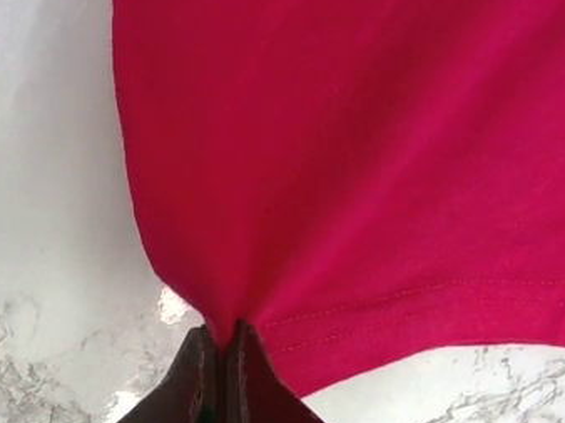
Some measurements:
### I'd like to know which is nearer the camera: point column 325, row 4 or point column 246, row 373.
point column 246, row 373

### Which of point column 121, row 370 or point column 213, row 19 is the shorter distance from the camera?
point column 213, row 19

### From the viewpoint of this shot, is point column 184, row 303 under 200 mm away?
yes

